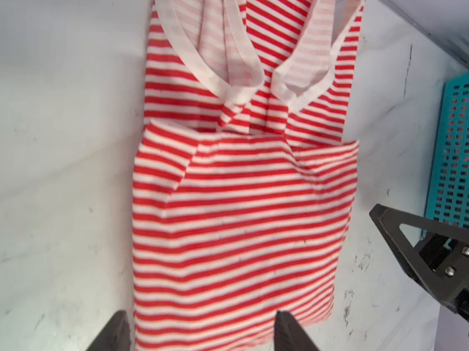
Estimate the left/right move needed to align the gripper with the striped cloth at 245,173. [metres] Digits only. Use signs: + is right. 0.033
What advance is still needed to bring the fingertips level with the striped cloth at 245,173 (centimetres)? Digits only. 14.0
